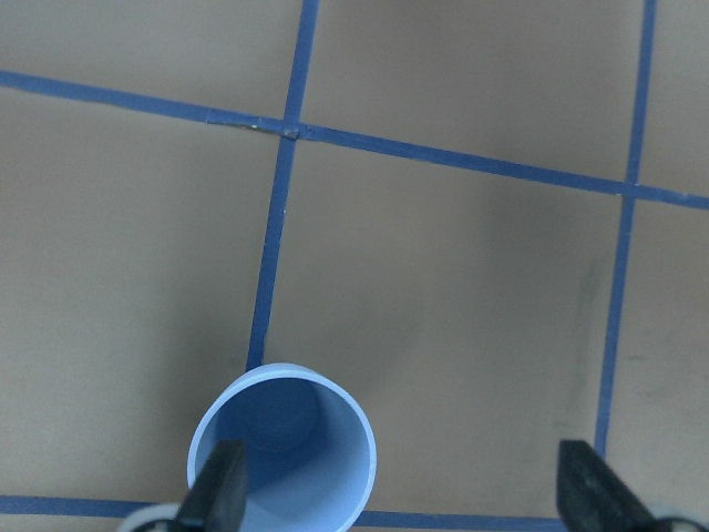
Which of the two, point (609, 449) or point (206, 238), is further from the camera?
point (609, 449)

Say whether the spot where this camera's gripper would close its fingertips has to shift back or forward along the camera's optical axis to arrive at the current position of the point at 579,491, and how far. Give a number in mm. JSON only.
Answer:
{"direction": "back", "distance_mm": 30}

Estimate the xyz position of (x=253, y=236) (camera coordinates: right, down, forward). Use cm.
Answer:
(-7.3, -1.9, 35.1)

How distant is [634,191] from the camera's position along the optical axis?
0.406m

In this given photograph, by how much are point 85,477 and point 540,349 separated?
0.325 metres

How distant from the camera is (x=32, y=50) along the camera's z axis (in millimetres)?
330

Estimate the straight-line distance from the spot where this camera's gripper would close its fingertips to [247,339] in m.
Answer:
0.207

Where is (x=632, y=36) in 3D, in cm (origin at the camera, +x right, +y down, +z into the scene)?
(22.0, -18.5, 41.2)

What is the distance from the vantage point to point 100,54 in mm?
337

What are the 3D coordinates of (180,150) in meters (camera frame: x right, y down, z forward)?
(-0.120, -0.077, 0.344)

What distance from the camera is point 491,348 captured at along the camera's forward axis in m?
0.380

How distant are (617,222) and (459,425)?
201mm

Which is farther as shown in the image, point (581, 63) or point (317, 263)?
point (581, 63)

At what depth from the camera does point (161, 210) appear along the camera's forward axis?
34.1 cm

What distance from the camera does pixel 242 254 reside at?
1.146 ft

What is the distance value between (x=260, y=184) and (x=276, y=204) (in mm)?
17

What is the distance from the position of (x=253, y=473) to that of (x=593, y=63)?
1.286ft

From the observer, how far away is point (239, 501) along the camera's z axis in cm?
14.1

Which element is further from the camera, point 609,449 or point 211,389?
point 609,449

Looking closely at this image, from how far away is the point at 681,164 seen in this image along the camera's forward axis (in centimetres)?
41.6

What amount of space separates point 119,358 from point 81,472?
76 mm

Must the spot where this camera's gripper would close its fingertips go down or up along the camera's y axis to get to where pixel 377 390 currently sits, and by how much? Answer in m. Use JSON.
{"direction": "down", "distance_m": 0.031}

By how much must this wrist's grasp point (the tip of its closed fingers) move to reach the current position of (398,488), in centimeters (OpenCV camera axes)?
(1.6, 10.0, 20.3)

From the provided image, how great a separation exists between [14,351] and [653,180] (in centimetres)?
47.7

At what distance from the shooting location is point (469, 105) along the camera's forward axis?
38.4cm
